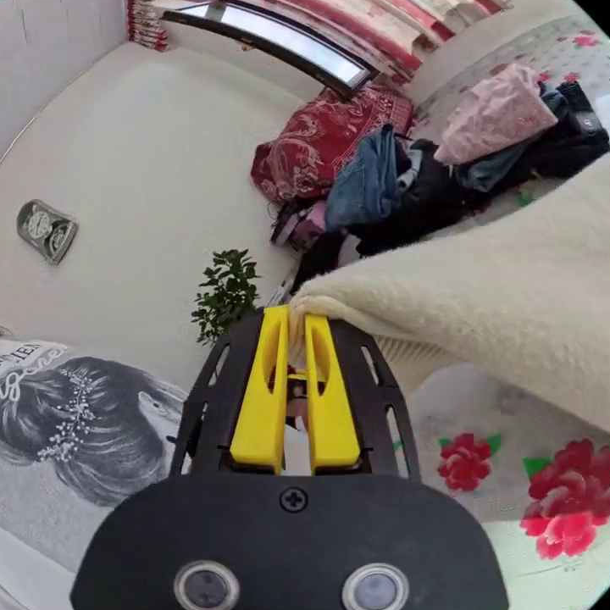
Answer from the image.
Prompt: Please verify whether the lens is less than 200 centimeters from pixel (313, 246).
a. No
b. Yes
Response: b.

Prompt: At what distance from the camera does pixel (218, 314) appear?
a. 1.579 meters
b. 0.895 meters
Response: b.

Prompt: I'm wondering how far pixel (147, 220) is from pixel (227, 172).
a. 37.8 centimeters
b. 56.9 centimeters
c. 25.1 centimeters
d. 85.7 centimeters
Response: b.

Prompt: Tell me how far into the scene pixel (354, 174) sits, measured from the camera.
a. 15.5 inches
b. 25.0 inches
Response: b.

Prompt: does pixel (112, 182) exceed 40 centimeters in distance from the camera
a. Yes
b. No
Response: a.

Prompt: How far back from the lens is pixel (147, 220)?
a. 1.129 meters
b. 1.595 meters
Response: a.

